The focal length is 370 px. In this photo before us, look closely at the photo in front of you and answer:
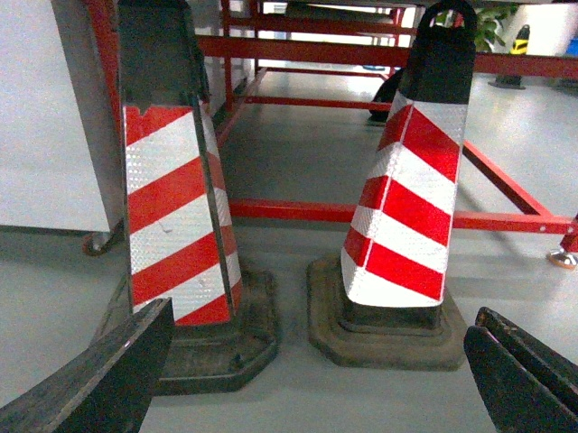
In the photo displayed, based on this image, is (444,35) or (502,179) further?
(502,179)

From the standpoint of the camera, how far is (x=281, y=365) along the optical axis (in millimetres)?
755

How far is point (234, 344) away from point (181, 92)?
0.472 m

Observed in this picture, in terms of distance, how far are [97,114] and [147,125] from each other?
1.486 ft

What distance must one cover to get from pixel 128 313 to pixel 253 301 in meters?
0.257

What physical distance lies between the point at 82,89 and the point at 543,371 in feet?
3.216

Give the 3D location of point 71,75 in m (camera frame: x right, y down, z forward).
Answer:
(-0.488, -0.330, 0.782)

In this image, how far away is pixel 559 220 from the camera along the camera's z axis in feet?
3.460

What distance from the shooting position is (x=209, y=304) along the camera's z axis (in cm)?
67.9

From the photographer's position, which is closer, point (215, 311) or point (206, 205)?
point (206, 205)

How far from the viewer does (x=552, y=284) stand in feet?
3.371

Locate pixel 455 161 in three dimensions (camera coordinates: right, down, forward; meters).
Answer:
(0.287, -0.116, 0.650)

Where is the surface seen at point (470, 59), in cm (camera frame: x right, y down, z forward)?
(28.3, -27.3, 58.4)

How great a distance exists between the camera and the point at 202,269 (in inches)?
25.42

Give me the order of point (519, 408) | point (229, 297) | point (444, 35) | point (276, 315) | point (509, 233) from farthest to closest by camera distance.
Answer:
point (509, 233)
point (276, 315)
point (229, 297)
point (444, 35)
point (519, 408)

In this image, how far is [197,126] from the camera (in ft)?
1.787

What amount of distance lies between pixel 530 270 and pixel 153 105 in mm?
1114

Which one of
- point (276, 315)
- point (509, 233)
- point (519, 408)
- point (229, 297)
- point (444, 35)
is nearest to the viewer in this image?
point (519, 408)

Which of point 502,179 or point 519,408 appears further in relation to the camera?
point 502,179

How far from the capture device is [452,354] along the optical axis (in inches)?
30.07

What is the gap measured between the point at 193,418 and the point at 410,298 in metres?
0.483

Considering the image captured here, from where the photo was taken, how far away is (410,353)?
2.505 ft

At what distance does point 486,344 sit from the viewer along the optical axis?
0.094m
